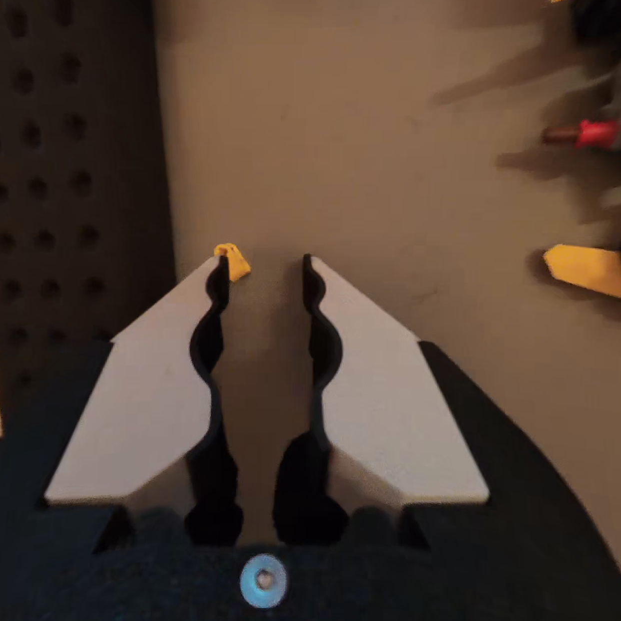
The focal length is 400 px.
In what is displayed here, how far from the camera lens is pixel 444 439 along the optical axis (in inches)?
2.93

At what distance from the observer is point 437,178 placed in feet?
0.473

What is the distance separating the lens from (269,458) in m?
0.176

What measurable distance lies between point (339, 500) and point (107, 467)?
0.041m

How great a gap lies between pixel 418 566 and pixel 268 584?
1.9cm

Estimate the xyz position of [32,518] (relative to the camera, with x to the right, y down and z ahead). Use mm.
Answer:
(-42, 31, 57)

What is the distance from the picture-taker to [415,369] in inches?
3.53

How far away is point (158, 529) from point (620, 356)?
148mm

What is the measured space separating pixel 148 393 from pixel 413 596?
5.6 centimetres

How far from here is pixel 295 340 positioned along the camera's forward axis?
165 mm

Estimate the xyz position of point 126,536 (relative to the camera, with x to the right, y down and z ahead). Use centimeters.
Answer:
(-3.0, 3.6, 6.2)

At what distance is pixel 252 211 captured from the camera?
0.160 m

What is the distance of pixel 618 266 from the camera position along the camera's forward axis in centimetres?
13.0

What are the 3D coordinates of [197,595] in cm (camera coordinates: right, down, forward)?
(-1.4, 3.4, 4.8)

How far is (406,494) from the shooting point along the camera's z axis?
6.5 cm

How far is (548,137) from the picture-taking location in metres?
0.120

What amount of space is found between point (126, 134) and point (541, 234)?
0.153 m
